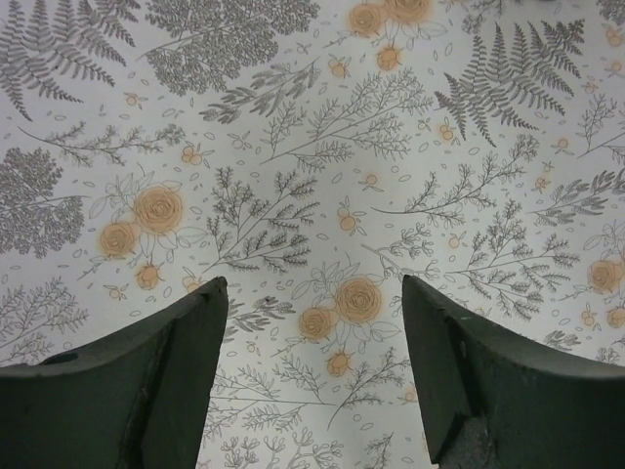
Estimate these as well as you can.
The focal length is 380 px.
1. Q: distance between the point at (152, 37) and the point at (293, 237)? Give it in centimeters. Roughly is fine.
20
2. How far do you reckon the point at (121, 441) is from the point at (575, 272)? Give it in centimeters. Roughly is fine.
38
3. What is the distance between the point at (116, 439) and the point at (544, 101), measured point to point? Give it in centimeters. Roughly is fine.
39
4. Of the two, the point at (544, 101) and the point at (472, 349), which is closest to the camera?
point at (472, 349)
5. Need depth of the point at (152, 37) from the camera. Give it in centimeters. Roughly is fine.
32
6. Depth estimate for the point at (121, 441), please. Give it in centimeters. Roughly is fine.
7
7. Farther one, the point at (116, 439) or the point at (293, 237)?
point at (293, 237)
